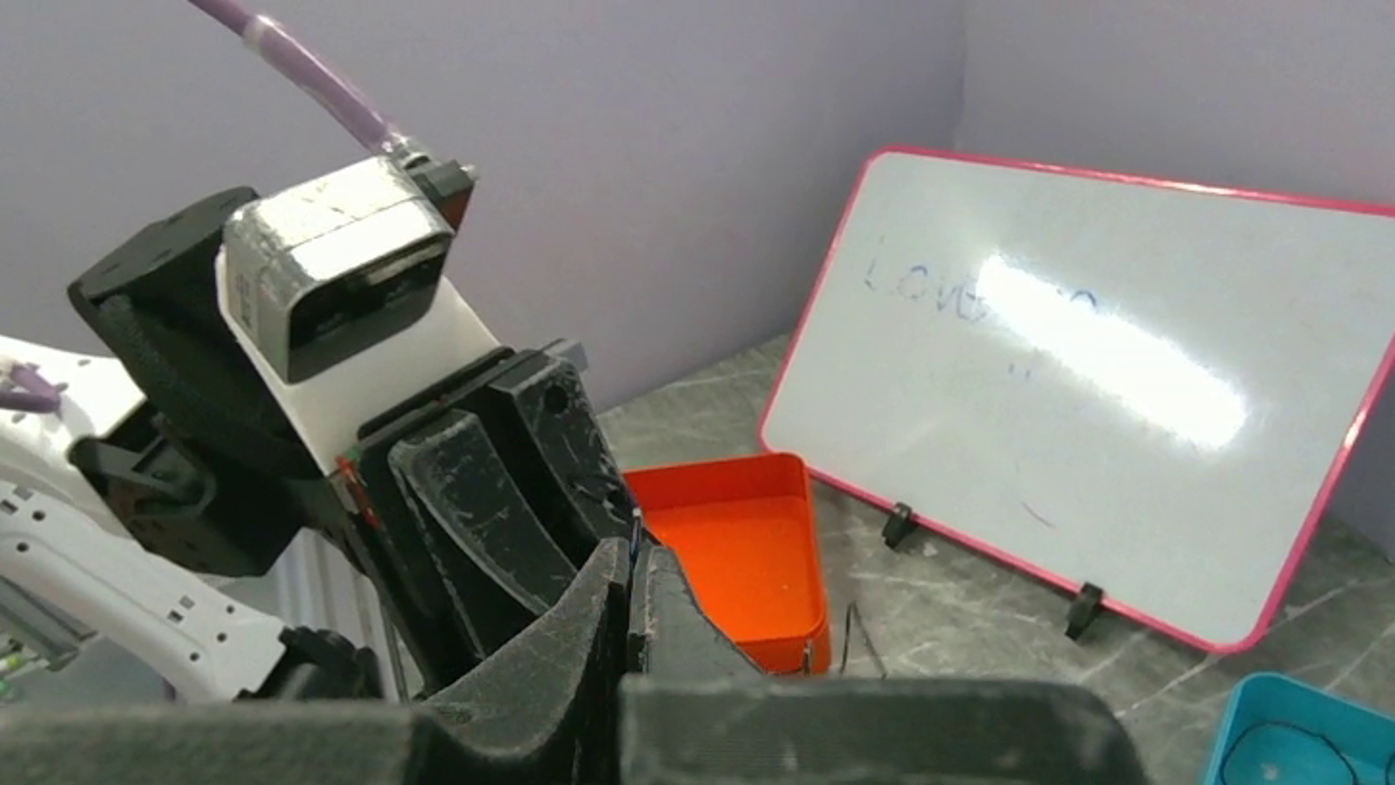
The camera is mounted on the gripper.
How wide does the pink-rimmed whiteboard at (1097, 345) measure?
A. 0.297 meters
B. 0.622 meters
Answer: A. 0.297 meters
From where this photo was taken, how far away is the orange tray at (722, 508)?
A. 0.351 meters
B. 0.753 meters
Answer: B. 0.753 meters
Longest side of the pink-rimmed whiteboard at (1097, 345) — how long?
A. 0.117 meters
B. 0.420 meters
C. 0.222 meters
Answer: B. 0.420 meters
